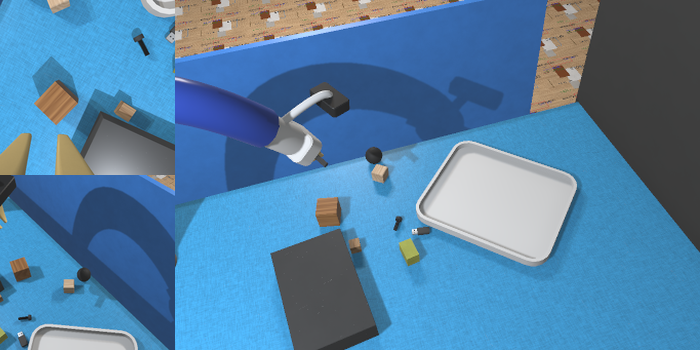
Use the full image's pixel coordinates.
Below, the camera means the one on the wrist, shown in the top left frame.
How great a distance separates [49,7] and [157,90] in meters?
0.222

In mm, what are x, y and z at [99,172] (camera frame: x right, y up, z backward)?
(18, -125, -294)

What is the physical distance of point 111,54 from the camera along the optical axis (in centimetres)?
32.6

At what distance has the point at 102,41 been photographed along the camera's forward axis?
1.063 feet

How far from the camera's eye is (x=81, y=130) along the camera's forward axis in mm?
336

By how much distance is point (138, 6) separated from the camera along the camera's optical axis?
1.051ft

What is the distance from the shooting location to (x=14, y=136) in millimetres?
335

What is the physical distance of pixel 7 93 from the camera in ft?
1.075

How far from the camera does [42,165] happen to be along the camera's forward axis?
341 mm

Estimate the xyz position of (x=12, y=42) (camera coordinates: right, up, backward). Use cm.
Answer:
(-12.7, 7.7, -32.0)

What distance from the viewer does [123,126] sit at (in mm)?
293

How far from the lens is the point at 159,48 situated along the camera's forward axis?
0.327 m

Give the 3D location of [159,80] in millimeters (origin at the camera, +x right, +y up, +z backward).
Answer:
(113, 12, -332)
